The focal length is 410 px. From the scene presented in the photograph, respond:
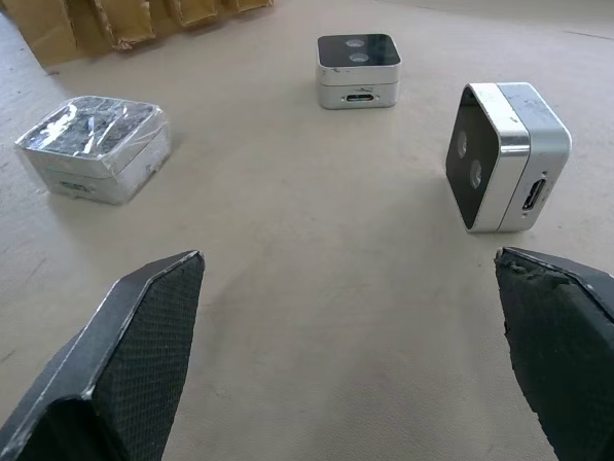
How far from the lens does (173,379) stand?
80 mm

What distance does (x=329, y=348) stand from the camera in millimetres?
111

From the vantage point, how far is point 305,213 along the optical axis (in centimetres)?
14.8

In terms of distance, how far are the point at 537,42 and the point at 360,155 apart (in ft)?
0.527

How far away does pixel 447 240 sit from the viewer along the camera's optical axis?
0.455ft

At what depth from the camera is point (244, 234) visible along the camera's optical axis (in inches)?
5.60

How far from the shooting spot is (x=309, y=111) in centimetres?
20.3

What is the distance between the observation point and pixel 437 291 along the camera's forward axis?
12.3cm

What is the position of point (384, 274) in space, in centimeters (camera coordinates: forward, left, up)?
(12.8, -2.4, -1.4)

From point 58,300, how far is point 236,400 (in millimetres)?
67

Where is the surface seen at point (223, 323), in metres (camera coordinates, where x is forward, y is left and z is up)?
(0.118, 0.024, -0.027)

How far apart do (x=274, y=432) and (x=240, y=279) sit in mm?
48

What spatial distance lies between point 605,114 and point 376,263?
0.140 meters

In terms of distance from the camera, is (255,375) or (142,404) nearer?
(142,404)

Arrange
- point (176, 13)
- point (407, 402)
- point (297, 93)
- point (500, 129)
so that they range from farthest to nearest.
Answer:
point (176, 13) > point (297, 93) > point (500, 129) > point (407, 402)

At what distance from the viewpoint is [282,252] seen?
0.136m

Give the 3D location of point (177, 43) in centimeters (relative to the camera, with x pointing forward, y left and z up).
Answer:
(27.3, 8.7, 12.6)

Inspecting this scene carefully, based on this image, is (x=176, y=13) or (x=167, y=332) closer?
(x=167, y=332)

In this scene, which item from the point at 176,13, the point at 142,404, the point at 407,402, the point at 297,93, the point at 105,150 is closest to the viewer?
the point at 142,404

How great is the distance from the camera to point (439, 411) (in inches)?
3.84

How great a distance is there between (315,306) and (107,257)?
7.3 cm

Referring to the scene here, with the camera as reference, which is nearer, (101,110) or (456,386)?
(456,386)

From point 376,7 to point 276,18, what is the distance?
0.076m
